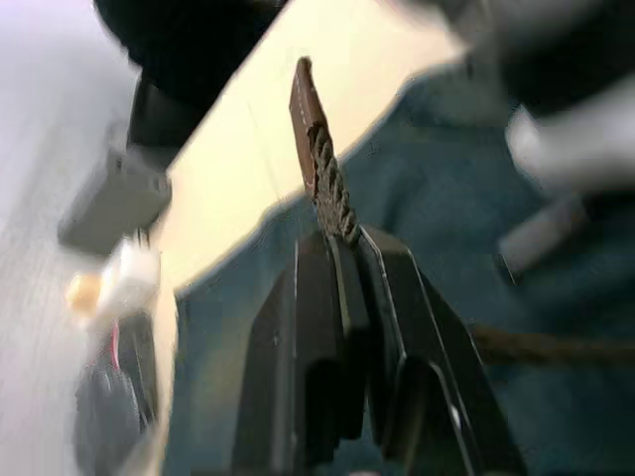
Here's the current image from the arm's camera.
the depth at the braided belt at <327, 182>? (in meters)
0.094 m
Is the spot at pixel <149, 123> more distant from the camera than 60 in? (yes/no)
no
